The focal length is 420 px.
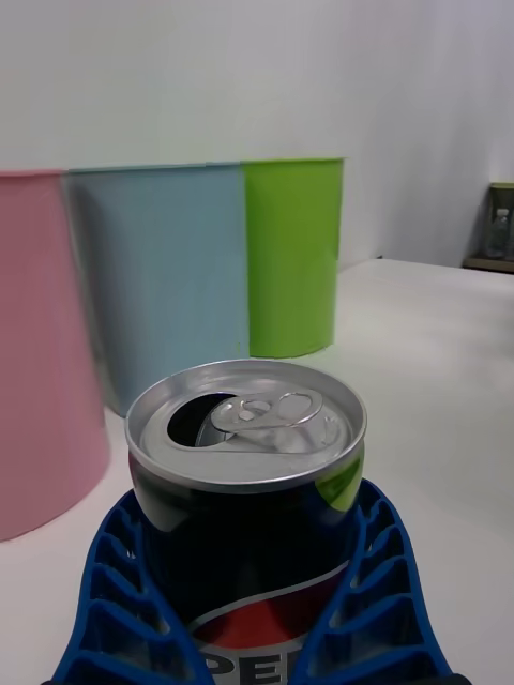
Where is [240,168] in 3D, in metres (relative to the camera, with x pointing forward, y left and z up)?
(0.342, 0.012, 0.143)

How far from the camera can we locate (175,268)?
0.329 m

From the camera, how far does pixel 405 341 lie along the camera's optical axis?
0.539m

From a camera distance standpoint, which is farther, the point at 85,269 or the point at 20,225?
the point at 85,269

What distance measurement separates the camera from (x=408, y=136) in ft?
3.049

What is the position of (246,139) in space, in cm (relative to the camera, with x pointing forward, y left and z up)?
(60.6, 1.3, 29.6)

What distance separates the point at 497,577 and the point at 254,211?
14.29 inches

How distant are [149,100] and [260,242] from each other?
0.222m

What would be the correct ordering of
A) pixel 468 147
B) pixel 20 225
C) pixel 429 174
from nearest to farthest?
pixel 20 225
pixel 429 174
pixel 468 147

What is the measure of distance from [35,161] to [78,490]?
0.328 meters

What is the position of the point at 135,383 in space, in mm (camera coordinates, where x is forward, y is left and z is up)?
(373, 106, -35)

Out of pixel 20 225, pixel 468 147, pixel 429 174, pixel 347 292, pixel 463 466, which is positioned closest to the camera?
pixel 20 225

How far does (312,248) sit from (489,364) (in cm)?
23.6

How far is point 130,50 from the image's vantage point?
458 millimetres

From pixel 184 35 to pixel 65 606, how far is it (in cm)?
57.9

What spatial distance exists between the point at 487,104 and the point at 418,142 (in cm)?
43.9

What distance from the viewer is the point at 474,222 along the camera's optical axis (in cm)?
140.4

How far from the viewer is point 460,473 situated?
1.017 ft

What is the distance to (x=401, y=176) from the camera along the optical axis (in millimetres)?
955

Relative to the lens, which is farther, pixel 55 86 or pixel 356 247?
pixel 356 247

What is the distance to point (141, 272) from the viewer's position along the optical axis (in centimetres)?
32.6

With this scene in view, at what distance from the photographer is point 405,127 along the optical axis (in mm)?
912
